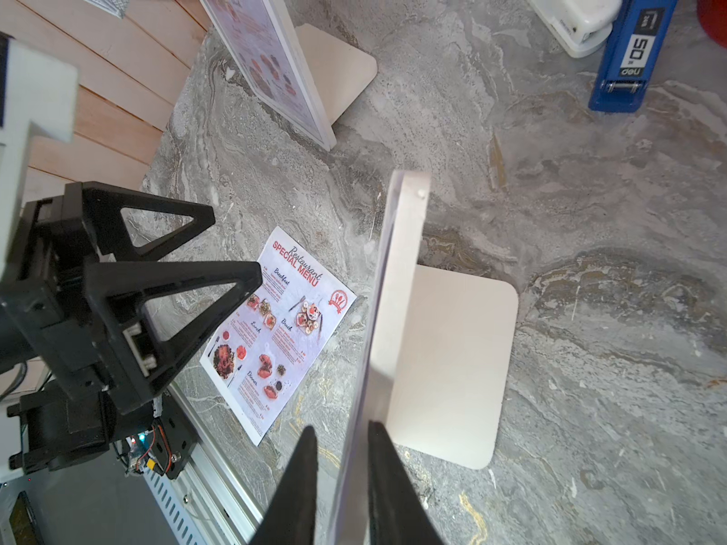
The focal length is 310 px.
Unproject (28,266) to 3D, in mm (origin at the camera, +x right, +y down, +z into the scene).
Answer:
(-144, -2, 122)

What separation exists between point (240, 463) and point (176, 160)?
0.438 meters

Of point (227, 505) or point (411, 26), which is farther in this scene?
point (227, 505)

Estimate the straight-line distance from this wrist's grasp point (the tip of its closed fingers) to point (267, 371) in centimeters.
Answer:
29.5

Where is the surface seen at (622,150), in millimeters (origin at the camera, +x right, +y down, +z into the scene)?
(202, -90, 251)

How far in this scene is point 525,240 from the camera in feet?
0.887

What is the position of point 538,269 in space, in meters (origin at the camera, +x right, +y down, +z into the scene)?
(0.146, -0.003, 0.264)

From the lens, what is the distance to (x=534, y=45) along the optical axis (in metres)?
0.285

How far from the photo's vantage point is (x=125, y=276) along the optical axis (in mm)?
124

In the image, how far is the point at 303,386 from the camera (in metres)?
0.341

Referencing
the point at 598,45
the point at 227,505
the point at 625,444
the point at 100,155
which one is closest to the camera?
the point at 625,444

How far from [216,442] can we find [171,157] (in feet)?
1.380

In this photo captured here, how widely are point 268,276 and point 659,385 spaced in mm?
367

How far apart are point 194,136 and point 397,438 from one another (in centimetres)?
49.8

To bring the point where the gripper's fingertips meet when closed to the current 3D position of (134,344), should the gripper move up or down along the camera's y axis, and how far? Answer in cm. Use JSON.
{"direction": "up", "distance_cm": 1.8}

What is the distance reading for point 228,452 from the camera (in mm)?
373

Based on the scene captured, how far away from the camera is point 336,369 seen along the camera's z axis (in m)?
0.328

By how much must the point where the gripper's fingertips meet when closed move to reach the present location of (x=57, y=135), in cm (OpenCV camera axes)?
(-12.2, -10.3, 2.2)

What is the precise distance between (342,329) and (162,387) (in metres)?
0.199

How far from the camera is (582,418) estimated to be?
0.243m

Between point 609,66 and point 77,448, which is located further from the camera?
point 77,448

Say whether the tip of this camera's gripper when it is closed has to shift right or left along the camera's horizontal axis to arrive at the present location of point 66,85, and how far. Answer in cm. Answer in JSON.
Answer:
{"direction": "left", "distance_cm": 11.4}

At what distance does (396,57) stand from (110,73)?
1.443 feet

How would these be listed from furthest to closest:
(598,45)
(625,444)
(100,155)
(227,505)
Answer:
(100,155) > (227,505) > (598,45) > (625,444)

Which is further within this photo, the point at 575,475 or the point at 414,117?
the point at 414,117

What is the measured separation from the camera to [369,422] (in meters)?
0.092

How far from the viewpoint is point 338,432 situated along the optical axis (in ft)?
1.043
